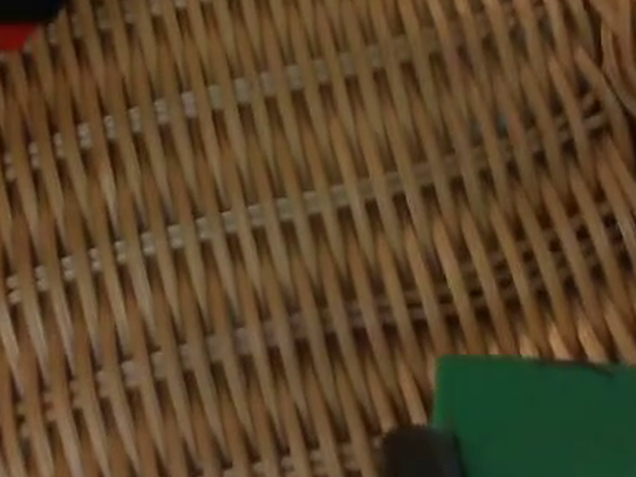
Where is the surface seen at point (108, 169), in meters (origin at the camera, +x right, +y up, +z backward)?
(-0.041, 0.013, -0.194)

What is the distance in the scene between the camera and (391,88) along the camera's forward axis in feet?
0.64

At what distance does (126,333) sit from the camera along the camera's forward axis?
0.19 m

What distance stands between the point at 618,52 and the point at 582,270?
42 millimetres

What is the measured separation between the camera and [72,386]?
0.614 feet

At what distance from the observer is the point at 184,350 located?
0.19m

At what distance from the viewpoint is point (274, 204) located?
0.19 metres

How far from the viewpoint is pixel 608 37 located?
0.19m

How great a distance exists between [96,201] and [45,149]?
0.01 m

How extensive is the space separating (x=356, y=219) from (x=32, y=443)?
72 millimetres

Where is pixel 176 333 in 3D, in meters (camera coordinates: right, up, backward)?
(-0.026, -0.018, -0.188)

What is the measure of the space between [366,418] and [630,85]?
0.257 ft

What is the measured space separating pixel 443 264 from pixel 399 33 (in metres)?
0.05

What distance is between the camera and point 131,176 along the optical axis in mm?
194

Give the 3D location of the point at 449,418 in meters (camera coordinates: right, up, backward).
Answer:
(0.014, -0.020, -0.112)

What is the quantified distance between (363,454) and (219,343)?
0.03 m

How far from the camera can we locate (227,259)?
190 millimetres

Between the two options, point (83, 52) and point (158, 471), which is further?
point (83, 52)

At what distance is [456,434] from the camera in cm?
11.7
